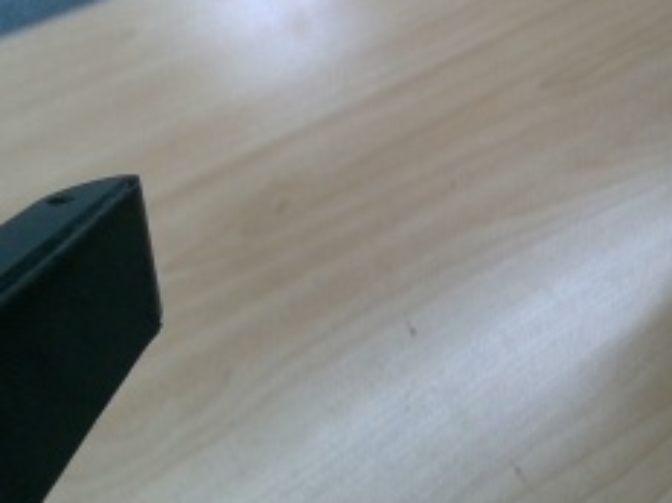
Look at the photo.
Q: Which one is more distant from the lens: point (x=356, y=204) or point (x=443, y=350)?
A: Point (x=356, y=204).
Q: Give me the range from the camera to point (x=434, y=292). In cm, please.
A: 28.0 cm.
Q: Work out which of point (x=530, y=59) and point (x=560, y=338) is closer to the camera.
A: Point (x=560, y=338).
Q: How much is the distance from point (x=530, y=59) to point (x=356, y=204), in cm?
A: 13.9 cm.
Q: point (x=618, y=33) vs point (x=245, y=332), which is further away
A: Point (x=618, y=33).
